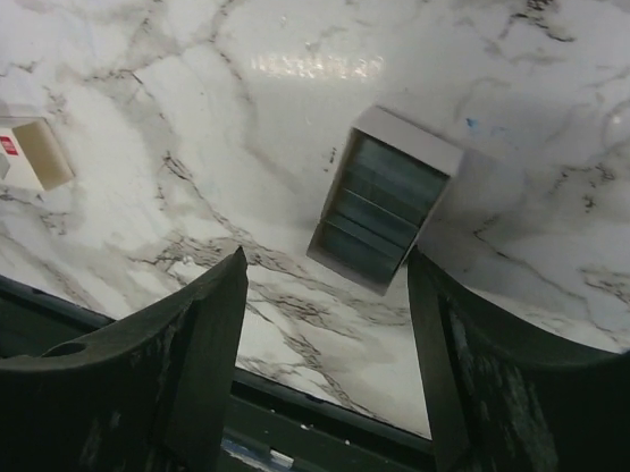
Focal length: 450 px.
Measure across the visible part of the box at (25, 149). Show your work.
Real size: about 3.2 cm
Edge pixels: (25, 118), (25, 187)
Apparent size = 187 - 118 = 69 px
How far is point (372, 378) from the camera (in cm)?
19.7
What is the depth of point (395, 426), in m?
0.210
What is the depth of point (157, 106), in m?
0.162
